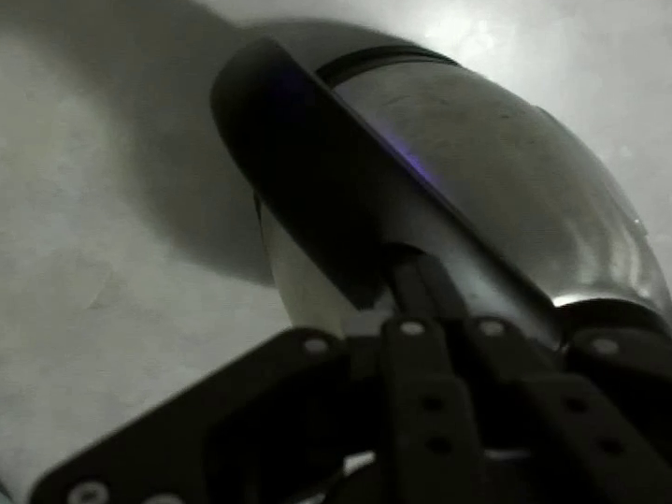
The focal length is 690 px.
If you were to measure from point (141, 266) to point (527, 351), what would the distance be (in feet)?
1.085

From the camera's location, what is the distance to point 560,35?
40.2cm

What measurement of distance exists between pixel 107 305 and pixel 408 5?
25.5cm

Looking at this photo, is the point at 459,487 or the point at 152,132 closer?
the point at 459,487

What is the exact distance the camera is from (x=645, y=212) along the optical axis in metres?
0.470

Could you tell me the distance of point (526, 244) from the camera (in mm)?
220

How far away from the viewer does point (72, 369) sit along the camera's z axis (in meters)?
0.441

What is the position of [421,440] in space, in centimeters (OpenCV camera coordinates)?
(1.1, 2.4, 9.1)

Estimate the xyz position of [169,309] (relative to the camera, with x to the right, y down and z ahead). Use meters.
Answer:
(-0.107, 0.036, 0.434)

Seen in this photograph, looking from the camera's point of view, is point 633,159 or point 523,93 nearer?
point 523,93

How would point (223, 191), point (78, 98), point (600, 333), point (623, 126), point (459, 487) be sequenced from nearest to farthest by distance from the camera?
point (459, 487) → point (600, 333) → point (78, 98) → point (223, 191) → point (623, 126)

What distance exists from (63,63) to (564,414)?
33.5 cm

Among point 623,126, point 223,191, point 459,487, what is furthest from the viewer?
point 623,126

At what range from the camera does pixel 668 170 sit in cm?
45.9

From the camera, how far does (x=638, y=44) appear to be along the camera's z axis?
16.28 inches

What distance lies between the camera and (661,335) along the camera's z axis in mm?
218

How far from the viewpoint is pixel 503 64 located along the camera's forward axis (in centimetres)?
40.2

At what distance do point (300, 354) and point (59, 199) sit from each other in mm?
315

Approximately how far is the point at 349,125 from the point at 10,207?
26.8cm

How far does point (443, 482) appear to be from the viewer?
0.269 feet

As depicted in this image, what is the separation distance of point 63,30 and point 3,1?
1.23 inches

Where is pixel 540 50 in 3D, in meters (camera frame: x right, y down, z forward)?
(0.119, -0.117, 0.403)

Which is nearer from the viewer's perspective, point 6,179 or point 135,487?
point 135,487
